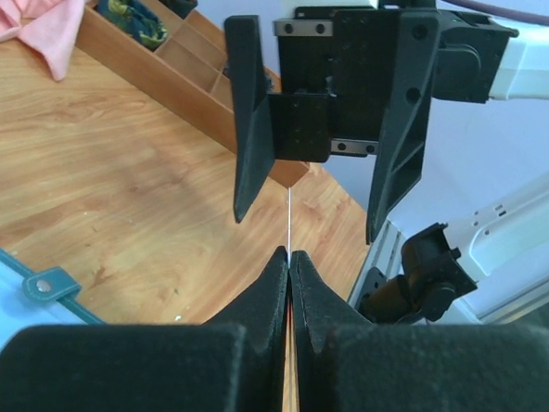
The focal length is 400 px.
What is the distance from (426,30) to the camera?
207 mm

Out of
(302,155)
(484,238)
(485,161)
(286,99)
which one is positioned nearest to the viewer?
(286,99)

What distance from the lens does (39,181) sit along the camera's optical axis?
1.121 ft

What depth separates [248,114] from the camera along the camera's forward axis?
243 mm

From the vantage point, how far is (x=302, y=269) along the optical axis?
0.12 m

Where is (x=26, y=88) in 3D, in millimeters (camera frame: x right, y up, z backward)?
(-240, 114, -398)

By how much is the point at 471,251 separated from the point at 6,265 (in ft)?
1.39

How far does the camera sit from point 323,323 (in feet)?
0.27

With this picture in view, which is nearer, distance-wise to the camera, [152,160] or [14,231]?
[14,231]

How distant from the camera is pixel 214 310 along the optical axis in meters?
0.37

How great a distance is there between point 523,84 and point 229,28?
23.6cm

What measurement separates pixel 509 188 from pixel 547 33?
48.1 centimetres

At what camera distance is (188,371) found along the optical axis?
3.2 centimetres

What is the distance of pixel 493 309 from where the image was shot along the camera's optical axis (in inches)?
30.69

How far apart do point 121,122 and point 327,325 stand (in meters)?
0.44

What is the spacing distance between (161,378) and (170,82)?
526mm

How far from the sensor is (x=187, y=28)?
622 mm

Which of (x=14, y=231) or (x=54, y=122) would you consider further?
(x=54, y=122)

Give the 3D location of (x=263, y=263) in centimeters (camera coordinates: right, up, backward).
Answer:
(-1.2, -6.7, -46.2)

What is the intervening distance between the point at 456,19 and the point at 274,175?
341 millimetres

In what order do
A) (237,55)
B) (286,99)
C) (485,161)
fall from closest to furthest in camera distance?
(237,55)
(286,99)
(485,161)

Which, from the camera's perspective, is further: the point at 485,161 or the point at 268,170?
the point at 485,161

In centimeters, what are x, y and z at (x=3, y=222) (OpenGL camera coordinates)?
(-19.8, -1.2, -30.0)
